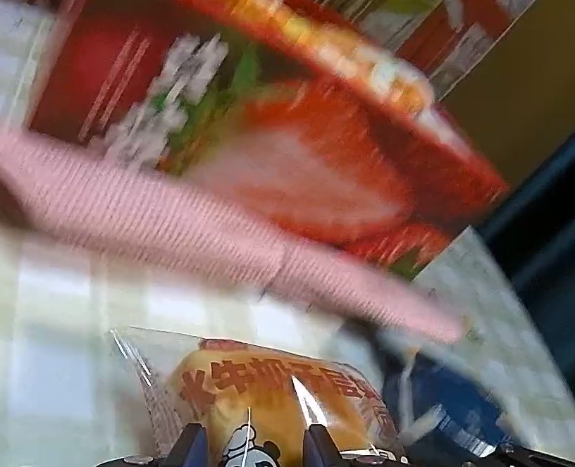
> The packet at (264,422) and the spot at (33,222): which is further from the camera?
the spot at (33,222)
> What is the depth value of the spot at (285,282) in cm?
31.7 centimeters
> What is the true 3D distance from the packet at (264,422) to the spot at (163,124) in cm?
17.5 centimeters
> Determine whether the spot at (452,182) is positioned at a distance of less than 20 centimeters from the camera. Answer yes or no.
no
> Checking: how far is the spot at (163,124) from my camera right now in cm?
26.3 centimeters
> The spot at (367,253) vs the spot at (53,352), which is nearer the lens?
the spot at (53,352)
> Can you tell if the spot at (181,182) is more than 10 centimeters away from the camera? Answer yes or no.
yes
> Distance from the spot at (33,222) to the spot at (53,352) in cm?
6.3 centimeters
